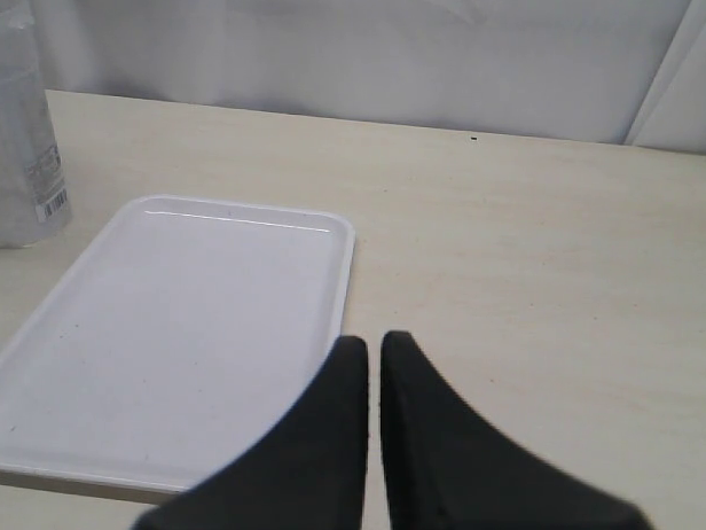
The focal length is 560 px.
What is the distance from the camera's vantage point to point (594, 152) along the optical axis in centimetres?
63.7

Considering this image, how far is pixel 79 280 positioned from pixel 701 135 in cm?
65.0

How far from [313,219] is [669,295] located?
283 millimetres

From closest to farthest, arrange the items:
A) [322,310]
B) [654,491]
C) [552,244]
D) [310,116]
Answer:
[654,491] → [322,310] → [552,244] → [310,116]

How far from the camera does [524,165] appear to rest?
1.960 feet

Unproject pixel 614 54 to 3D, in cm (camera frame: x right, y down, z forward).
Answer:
(28.4, -22.8, 61.0)

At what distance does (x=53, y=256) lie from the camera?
420 millimetres

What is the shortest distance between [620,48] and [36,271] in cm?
60.0

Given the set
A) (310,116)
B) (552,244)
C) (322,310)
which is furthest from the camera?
(310,116)

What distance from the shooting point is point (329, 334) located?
32.9cm

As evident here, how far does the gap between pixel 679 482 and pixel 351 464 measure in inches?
12.22

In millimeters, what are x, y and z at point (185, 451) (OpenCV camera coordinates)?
(-85, 94, 292)

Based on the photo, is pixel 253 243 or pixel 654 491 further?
pixel 253 243

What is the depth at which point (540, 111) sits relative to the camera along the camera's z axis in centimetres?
64.8

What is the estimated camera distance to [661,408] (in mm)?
349

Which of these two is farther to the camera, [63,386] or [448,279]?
[448,279]

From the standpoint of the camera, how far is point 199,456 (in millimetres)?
290

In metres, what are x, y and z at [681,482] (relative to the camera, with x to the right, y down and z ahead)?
(0.176, 0.116, 0.310)

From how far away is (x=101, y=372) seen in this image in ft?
1.089

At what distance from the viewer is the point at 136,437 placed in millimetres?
296

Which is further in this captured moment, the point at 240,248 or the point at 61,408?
the point at 240,248

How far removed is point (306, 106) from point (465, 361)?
411 mm

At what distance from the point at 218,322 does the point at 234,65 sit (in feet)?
1.252
